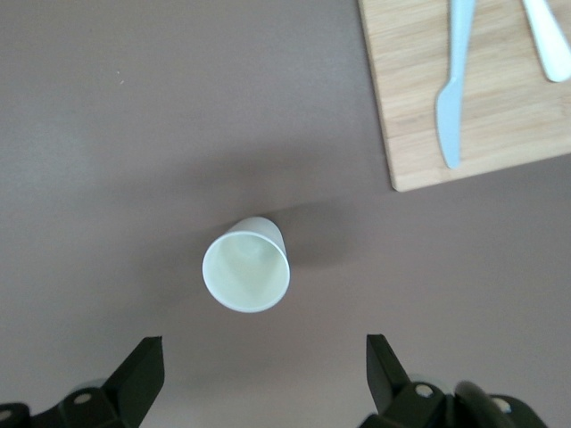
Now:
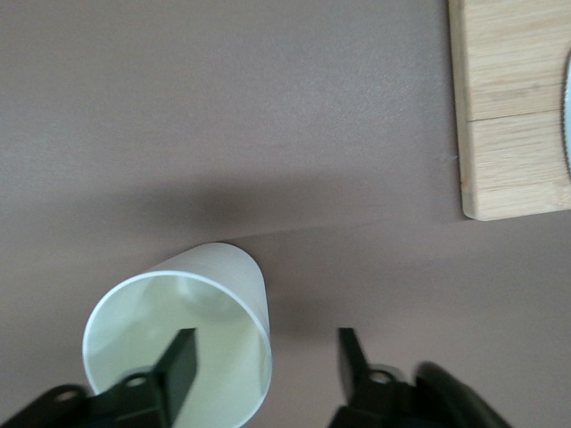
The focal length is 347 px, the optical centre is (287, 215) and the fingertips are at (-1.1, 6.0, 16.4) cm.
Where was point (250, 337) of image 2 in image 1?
[278, 263]
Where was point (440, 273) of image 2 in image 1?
[382, 223]
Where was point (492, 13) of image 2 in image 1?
[392, 79]
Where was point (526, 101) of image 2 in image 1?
[417, 124]
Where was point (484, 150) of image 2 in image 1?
[397, 153]
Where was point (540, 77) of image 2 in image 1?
[422, 110]
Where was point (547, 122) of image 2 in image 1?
[429, 135]
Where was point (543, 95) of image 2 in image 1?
[426, 120]
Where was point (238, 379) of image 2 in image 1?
[274, 282]
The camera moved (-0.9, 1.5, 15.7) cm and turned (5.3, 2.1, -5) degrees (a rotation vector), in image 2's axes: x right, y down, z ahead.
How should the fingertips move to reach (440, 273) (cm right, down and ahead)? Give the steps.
In image 1: (382, 223)
Lens distortion: small
Corrected for the turn = (382, 223) rotated by (-5.3, -2.1, 5) degrees = (367, 263)
Parallax in x = 367 − 440 = -73 px
Pixels from centre = 367 − 287 = 80 px
Depth = (focal length × move right − pixels from centre × move ahead) / parallax = (347 × (-0.9) − 80 × 15.7) / (-73) = (-312.3 − 1256) / (-73) = -1568.3 / (-73) = 21.5 cm
Right of the camera = (x − centre x) × depth / focal length = (440 − 287) × 21.5 / 347 = 9.5 cm
Down from the camera = (y − centre y) × depth / focal length = (273 − 215) × 21.5 / 347 = 3.6 cm
From the fingertips = (right, down, depth) − fingertips = (9.5, 3.6, 21.5) − (-1.1, 6.0, 16.4) = (10.6, -2.4, 5.1) cm
If I closed now, would that point be between the fingertips? no
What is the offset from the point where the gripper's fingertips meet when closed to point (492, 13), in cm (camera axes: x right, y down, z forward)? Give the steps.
In image 1: (392, 79)
Lens distortion: small
Corrected for the turn = (392, 79) rotated by (-5.3, -2.1, 5) degrees = (385, 125)
Parallax in y = 125 − 13 = 112 px
Pixels from centre = 125 − 215 = -90 px
Depth = (focal length × move down − pixels from centre × move ahead) / parallax = (347 × 1.5 − (-90) × 15.7) / 112 = (520.5 − (-1413)) / 112 = 1933.5 / 112 = 17.3 cm
Right of the camera ≈ 10.4 cm
Down from the camera ≈ -10.3 cm
From the fingertips = (right, down, depth) − fingertips = (10.4, -10.3, 17.3) − (-1.1, 6.0, 16.4) = (11.5, -16.3, 0.9) cm
If I closed now, would that point be between the fingertips? no
